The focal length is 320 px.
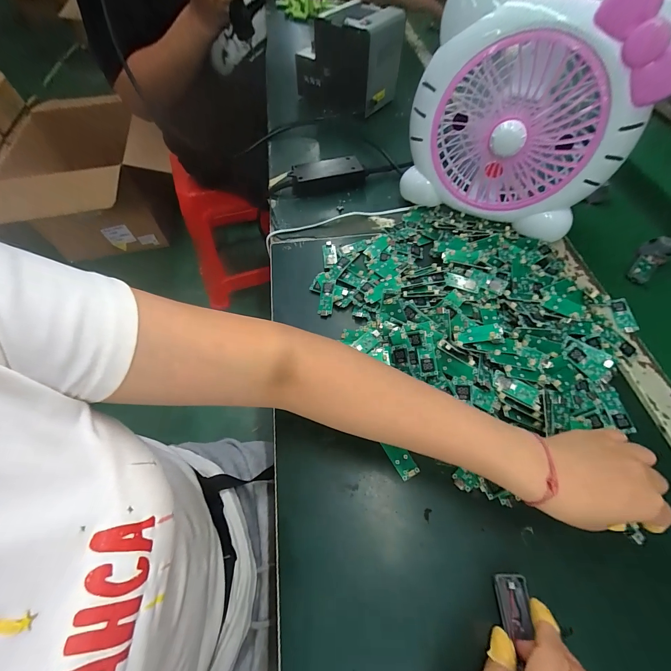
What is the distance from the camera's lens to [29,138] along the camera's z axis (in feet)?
4.37

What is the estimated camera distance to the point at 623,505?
222 millimetres

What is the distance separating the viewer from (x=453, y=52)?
354 mm

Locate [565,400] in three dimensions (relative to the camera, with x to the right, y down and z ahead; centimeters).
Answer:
(23.8, 6.7, 33.2)

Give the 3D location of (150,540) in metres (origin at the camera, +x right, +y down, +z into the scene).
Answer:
(-0.102, 0.113, 0.177)

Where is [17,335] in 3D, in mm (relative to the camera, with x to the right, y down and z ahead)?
(-143, 0, 144)

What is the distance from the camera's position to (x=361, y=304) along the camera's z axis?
0.41 meters

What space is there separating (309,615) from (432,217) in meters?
0.50

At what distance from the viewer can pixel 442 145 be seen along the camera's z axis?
45.6cm

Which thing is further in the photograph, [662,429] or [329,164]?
[329,164]

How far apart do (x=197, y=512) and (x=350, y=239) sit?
39.4 centimetres

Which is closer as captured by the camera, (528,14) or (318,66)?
(528,14)

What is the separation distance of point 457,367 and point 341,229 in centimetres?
27.8

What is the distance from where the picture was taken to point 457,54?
34.9cm

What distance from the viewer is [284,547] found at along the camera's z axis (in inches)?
11.02

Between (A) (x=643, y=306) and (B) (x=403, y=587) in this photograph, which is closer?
(B) (x=403, y=587)

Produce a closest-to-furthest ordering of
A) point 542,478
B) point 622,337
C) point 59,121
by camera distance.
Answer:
1. point 542,478
2. point 622,337
3. point 59,121

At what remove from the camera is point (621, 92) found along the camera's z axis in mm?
314

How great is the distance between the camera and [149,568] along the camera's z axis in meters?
0.17

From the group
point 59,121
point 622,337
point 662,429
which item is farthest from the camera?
point 59,121

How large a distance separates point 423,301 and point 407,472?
0.20 meters

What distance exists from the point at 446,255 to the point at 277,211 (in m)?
0.27

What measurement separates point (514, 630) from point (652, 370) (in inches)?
12.35
